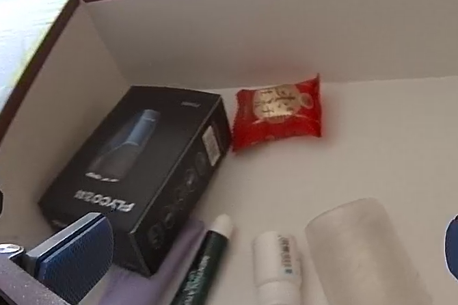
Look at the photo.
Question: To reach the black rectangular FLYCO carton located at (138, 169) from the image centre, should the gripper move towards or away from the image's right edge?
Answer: Away from.

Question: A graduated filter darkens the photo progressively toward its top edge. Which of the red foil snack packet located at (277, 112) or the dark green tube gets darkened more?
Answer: The red foil snack packet.

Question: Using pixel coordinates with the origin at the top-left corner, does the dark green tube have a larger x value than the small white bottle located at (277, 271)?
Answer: No.

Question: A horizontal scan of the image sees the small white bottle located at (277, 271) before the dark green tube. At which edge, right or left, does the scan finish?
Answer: Left.

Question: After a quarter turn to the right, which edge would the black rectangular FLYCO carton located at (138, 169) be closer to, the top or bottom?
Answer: Top.

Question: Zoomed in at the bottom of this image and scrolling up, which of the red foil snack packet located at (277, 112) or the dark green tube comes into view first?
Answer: The dark green tube.

